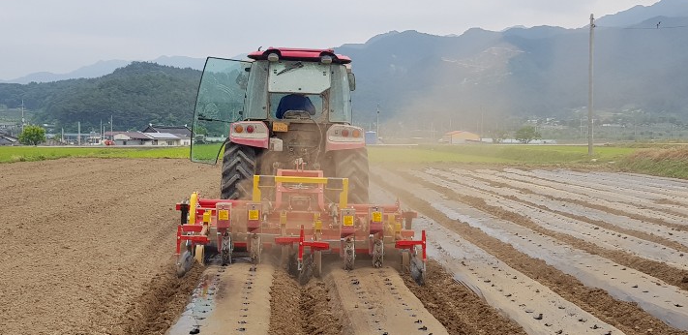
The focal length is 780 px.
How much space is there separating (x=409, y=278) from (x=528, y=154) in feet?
123

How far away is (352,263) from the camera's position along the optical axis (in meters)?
8.29

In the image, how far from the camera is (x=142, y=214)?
13.9 metres

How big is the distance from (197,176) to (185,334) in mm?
19533

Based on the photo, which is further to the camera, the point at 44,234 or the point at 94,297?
the point at 44,234

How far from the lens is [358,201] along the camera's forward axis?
9.86 metres

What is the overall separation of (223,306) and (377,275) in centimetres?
208

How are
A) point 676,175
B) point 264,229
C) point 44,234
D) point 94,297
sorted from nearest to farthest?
point 94,297, point 264,229, point 44,234, point 676,175

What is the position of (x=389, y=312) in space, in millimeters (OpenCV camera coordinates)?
(377, 1199, 6464)

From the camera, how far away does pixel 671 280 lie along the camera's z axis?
833 cm

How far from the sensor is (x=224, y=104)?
9.96 meters

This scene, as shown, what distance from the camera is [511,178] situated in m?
25.8

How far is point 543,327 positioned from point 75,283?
4.34 meters

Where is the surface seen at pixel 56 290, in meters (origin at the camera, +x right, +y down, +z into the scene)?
(-2.58, 1.11, 7.06)

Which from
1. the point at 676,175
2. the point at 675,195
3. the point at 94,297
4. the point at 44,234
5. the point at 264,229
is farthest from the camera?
the point at 676,175

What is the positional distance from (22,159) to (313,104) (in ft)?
84.9

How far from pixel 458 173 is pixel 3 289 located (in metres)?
22.4

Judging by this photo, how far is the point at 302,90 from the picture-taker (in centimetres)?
993

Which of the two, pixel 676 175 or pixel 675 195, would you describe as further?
pixel 676 175

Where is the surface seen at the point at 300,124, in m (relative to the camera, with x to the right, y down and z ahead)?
(-0.55, -0.55, 9.99)

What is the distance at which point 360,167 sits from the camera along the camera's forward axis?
390 inches

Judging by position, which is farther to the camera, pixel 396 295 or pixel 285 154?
pixel 285 154

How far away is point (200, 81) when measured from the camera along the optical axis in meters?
9.75
